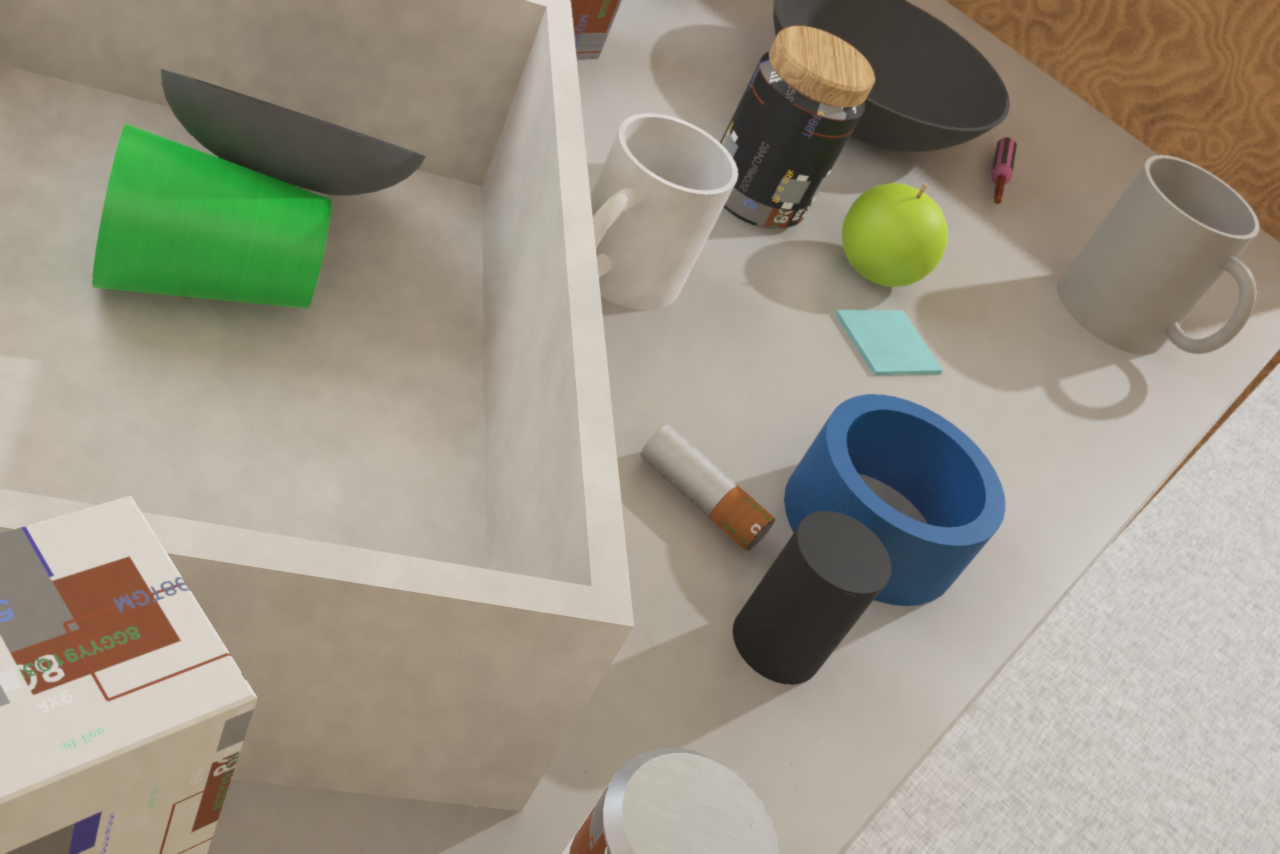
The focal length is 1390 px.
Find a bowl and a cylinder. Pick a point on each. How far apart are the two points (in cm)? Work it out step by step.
Bowl: at (285, 140), depth: about 60.3 cm
Cylinder: at (811, 597), depth: about 58.0 cm
Offset across the image: about 29.7 cm
Depth offset = 60.3 - 58.0 = 2.3 cm
Distance = sqrt(offset across the image^2 + depth offset^2) = sqrt(29.7^2 + 2.3^2) = 29.8 cm
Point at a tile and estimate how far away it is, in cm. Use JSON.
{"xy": [888, 342], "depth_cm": 82.8}
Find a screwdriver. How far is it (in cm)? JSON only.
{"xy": [1003, 165], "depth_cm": 102.3}
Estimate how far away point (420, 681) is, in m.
0.46
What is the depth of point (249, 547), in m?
0.41
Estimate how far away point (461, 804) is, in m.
0.52
